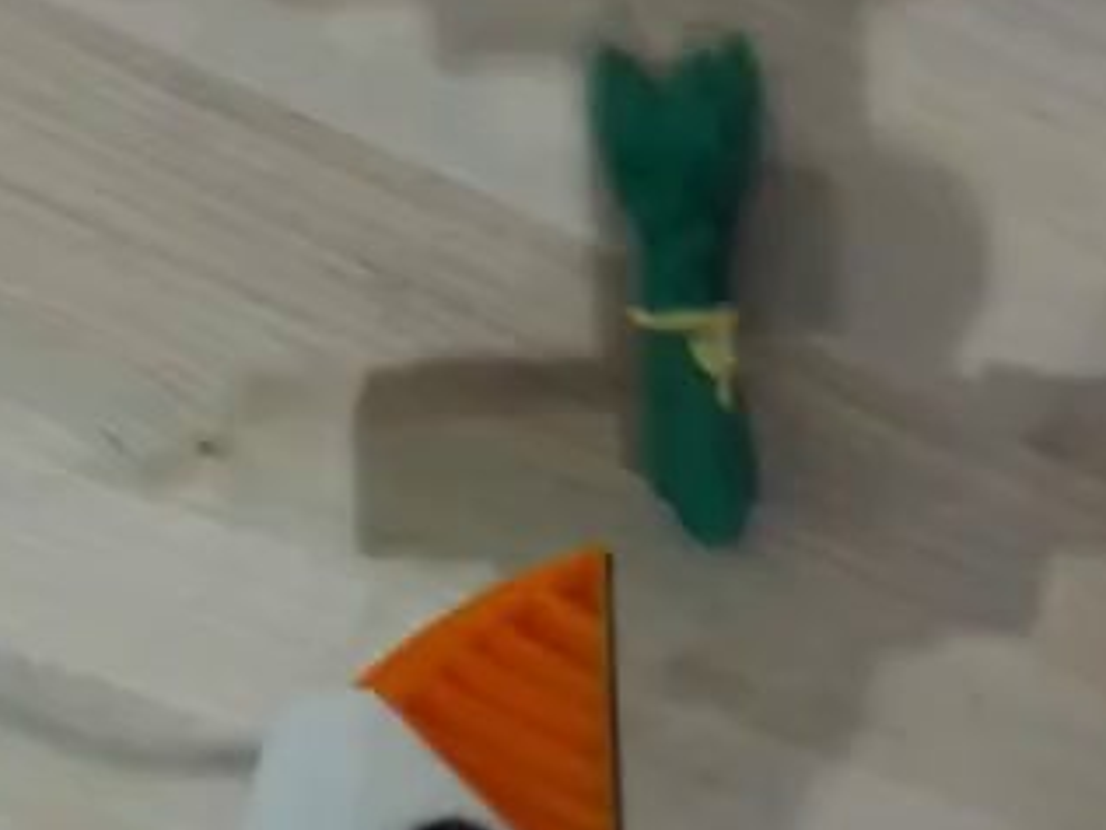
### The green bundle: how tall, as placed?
2.6 centimetres.

